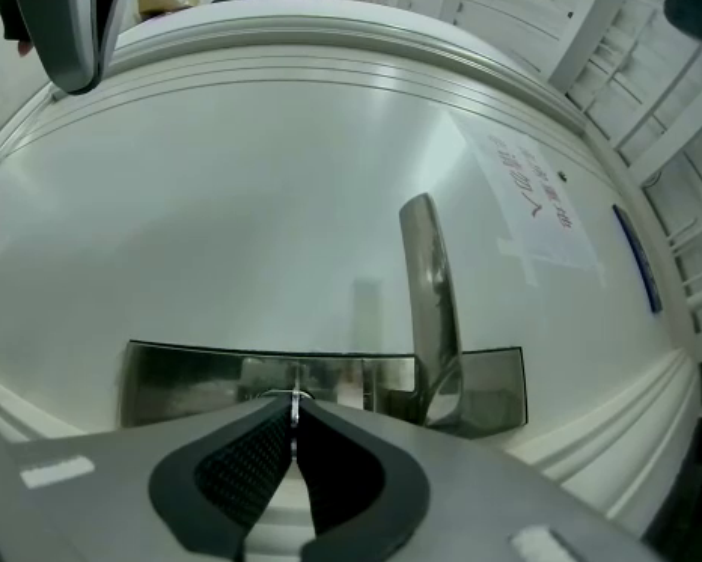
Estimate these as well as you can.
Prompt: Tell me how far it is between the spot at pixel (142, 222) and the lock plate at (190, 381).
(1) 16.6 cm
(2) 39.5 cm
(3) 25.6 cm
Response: (1)

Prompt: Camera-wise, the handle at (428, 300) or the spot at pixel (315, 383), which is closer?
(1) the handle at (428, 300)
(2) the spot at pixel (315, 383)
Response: (1)

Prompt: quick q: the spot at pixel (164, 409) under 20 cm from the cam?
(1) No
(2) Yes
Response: (2)

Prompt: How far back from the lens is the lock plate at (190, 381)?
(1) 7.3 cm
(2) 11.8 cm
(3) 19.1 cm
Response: (2)

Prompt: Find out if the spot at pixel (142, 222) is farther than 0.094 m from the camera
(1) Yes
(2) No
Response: (1)

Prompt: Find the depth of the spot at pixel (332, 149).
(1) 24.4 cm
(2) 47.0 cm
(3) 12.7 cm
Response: (1)

